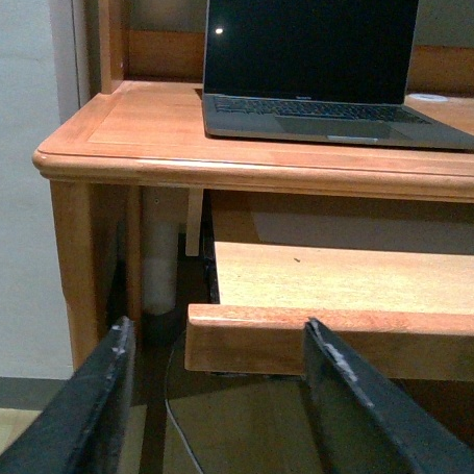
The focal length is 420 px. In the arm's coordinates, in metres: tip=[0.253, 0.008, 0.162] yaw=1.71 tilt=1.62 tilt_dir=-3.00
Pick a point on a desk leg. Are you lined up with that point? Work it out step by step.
Desk leg: at (80, 274)
Where the gripper would land if lowered vertically: (205, 465)
Gap right in the image: about -0.109 m
Gap up in the image: about 0.290 m
Image right, in the arm's axes = (cos(yaw), sin(yaw)) = (cos(1.71), sin(1.71)) = (-0.139, 0.990)
Image up, in the arm's axes = (-sin(yaw), cos(yaw)) = (-0.990, -0.139)
Move = gap right * image right + gap up * image up = -0.109 * (-0.139, 0.990) + 0.290 * (-0.990, -0.139) = (-0.272, -0.148) m
Target = tip + move = (0.253, 0.008) + (-0.272, -0.148) = (-0.019, -0.140) m
Distance to move = sqrt((-0.272)^2 + (-0.148)^2) = 0.310 m
Lined up (within 0.02 m)? 0.310 >= 0.02, so no
